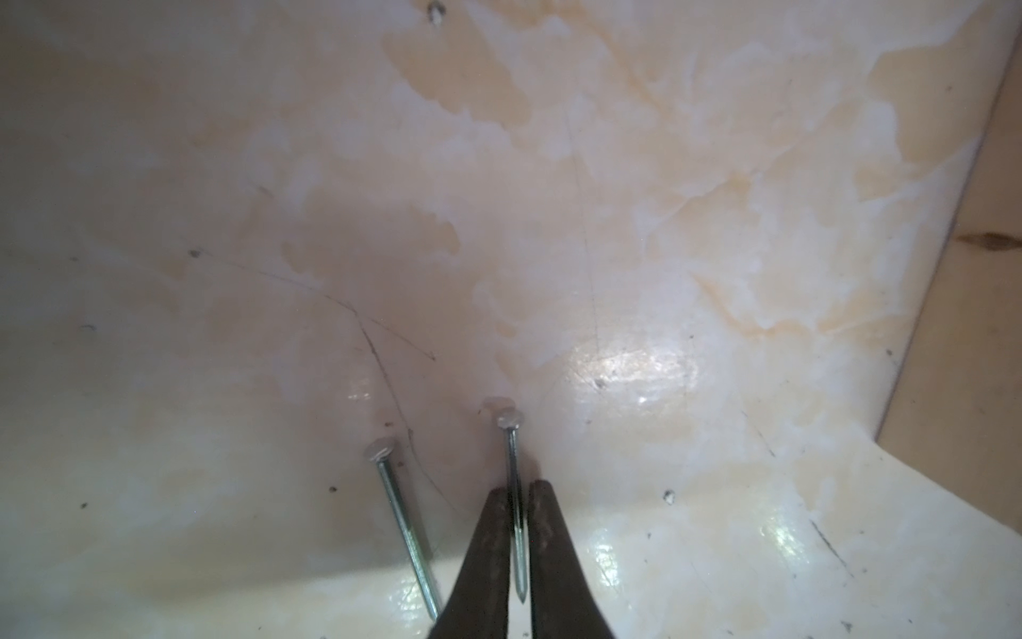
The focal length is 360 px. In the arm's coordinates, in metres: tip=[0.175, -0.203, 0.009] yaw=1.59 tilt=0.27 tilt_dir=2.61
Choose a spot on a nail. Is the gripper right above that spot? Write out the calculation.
Nail: at (512, 460)
Spot straight below the gripper: (514, 504)
Offset right in the image ≈ -0.001 m
Offset up in the image ≈ 0.014 m
Image right, in the arm's axes = (cos(yaw), sin(yaw)) = (cos(1.59), sin(1.59)) = (-0.019, 1.000)
Image up, in the arm's axes = (-sin(yaw), cos(yaw)) = (-1.000, -0.019)
Move = offset right × image right + offset up × image up = -0.001 × (-0.019, 1.000) + 0.014 × (-1.000, -0.019) = (-0.014, -0.001) m
Target = tip + move = (0.175, -0.203) + (-0.014, -0.001) = (0.161, -0.204) m
Length of the move = √((-0.014)² + (-0.001)²) = 0.014 m
Lined up (within 0.02 m)? 0.014 < 0.02, so yes
